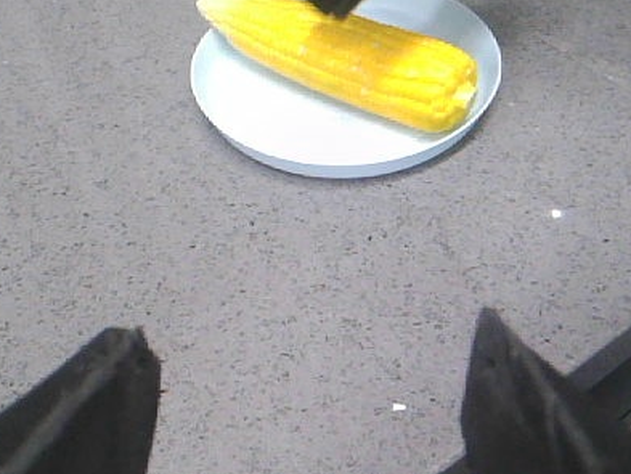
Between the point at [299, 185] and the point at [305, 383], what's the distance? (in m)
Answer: Straight line: 0.120 meters.
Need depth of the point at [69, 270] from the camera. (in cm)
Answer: 39.3 centimeters from the camera.
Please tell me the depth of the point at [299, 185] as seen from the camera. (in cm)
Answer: Somewhere near 42.3 centimeters.
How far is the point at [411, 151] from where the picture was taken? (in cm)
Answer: Roughly 41.0 centimeters.
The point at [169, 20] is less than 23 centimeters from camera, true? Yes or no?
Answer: No
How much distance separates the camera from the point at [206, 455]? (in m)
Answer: Roughly 0.325 meters.
